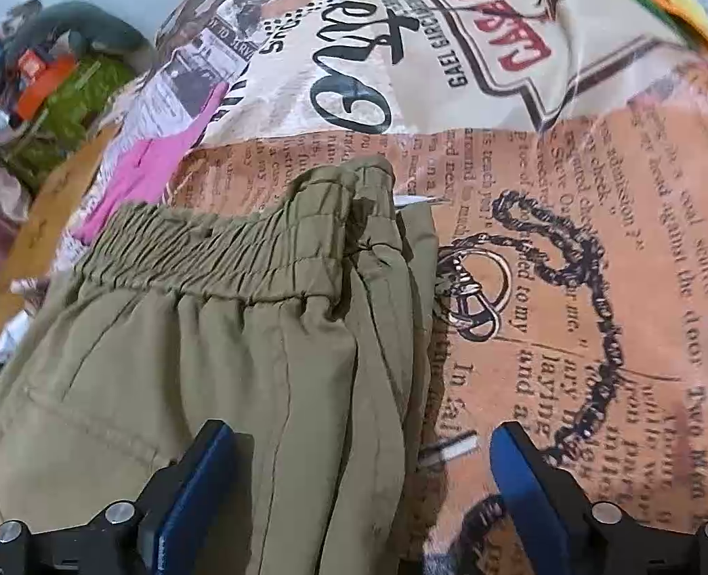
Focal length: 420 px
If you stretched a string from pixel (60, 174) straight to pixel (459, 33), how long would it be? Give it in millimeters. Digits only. 934
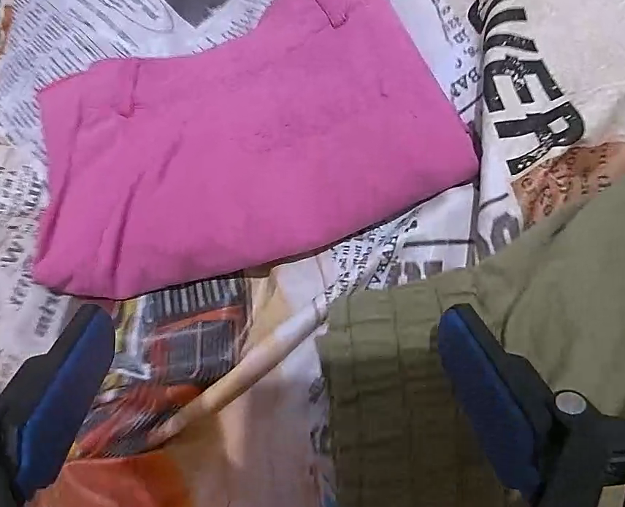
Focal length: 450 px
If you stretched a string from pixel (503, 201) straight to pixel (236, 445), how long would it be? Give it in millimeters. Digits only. 160
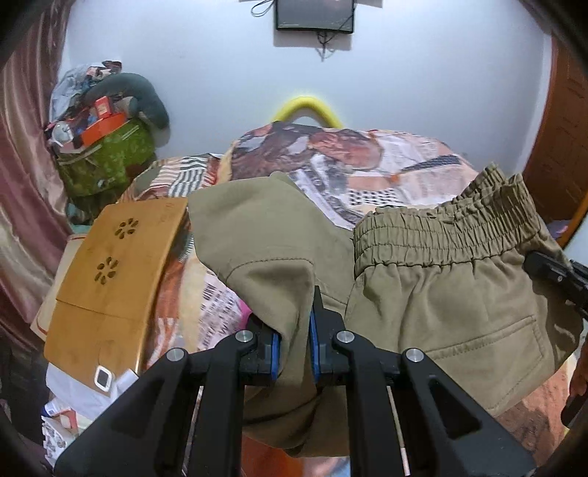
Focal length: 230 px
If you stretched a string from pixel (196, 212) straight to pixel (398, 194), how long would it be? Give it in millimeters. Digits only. 492
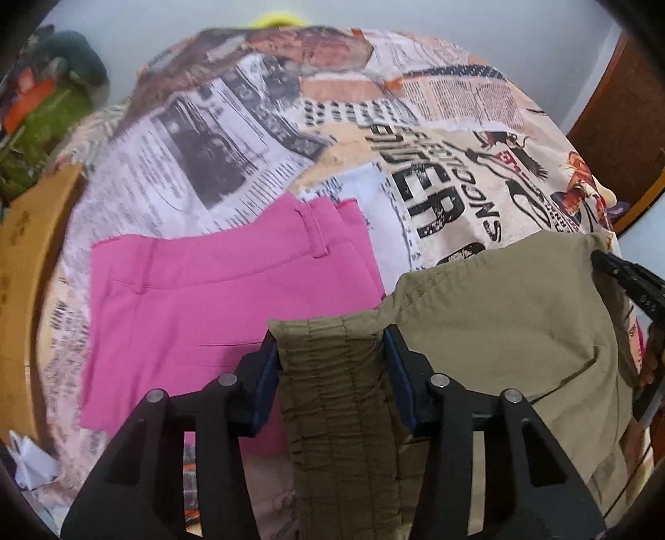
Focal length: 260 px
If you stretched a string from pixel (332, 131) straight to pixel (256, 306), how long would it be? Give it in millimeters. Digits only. 205
